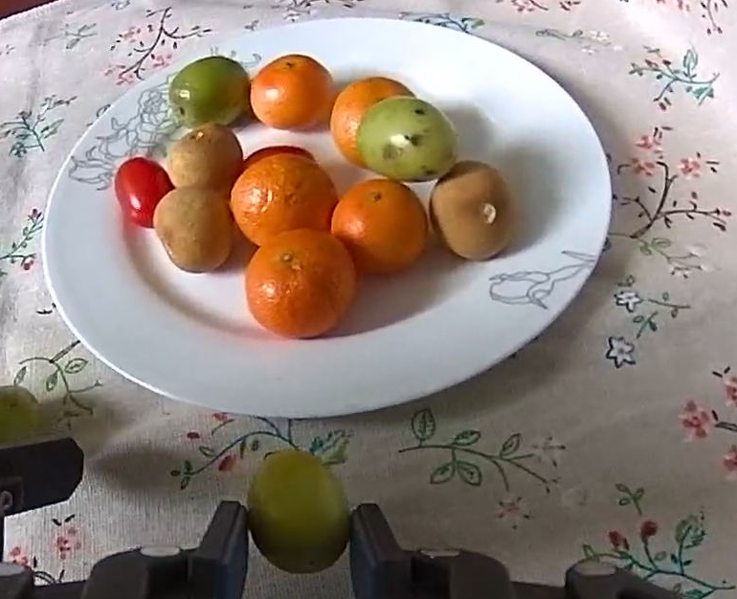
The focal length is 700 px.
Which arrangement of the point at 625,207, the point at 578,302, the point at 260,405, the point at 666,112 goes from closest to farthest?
the point at 260,405
the point at 578,302
the point at 625,207
the point at 666,112

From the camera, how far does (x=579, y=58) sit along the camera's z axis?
296mm

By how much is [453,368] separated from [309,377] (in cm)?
4.0

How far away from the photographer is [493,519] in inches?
7.06

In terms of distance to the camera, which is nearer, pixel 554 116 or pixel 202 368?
pixel 202 368

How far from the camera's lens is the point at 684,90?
0.284 meters

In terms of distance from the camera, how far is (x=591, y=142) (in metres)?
0.249

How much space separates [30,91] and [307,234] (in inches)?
8.66

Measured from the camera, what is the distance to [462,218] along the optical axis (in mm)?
216

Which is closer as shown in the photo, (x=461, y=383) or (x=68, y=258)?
(x=461, y=383)

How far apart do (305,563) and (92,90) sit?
0.276 meters

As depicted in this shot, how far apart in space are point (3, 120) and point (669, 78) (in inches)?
12.51

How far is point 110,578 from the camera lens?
82 mm

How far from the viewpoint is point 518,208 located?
241 millimetres

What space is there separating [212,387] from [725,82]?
0.242 metres

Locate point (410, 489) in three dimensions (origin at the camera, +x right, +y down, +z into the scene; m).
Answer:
(0.012, 0.051, 0.188)

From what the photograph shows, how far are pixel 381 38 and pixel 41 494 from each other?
9.35 inches

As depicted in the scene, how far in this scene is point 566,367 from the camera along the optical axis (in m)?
0.206

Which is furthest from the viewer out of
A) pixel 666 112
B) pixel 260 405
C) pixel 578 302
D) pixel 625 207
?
pixel 666 112

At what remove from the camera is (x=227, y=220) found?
22.9cm

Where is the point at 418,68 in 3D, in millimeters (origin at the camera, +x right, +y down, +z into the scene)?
(23, -99, 295)

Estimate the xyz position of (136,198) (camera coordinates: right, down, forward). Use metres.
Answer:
(-0.082, -0.037, 0.243)

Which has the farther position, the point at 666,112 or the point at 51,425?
the point at 666,112
